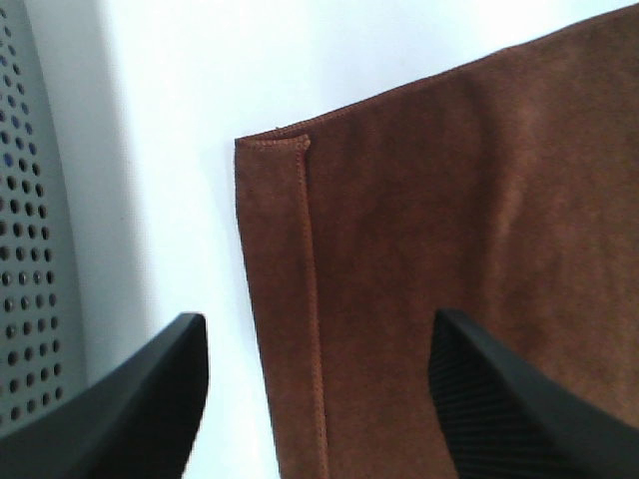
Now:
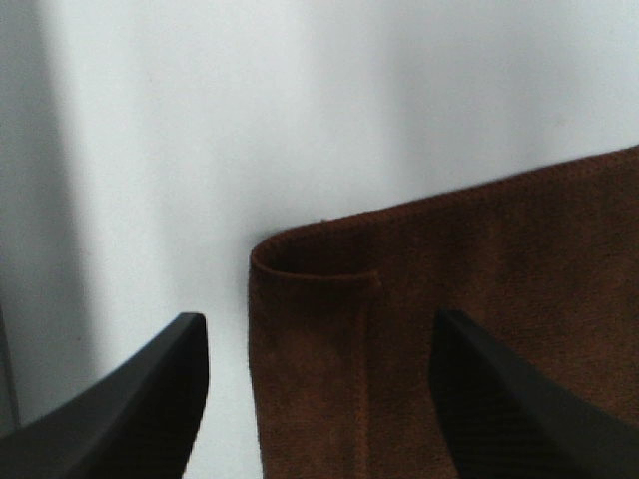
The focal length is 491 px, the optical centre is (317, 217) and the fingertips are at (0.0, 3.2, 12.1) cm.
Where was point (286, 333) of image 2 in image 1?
[257, 185]
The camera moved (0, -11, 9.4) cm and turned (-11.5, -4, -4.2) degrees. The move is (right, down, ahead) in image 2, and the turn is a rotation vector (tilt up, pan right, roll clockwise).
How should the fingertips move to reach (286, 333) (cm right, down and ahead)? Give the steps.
Same point in image 1: (257, 185)
Lens distortion: small
Without the rotation = (257, 185) rotated by (11.5, 4, 4.2) degrees = (296, 81)
Parallax in y = 81 - 333 = -252 px
Pixels from centre = 81 - 217 = -136 px
Depth = (focal length * move down - pixels from centre * move ahead) / parallax = (491 * (-11) - (-136) * 9.4) / (-252) = (-5401 - (-1278.4)) / (-252) = -4122.6 / (-252) = 16.4 cm
Right of the camera = (x - centre x) * depth / focal length = (286 - 317) * 16.4 / 491 = -1.0 cm
Down from the camera = (y - centre y) * depth / focal length = (333 - 217) * 16.4 / 491 = 3.9 cm
Offset = (right, down, depth) - fingertips = (-1.0, 3.9, 16.4) - (0.0, 3.2, 12.1) = (-1.0, 0.7, 4.3) cm
Would closing now pinch that exact spot? no
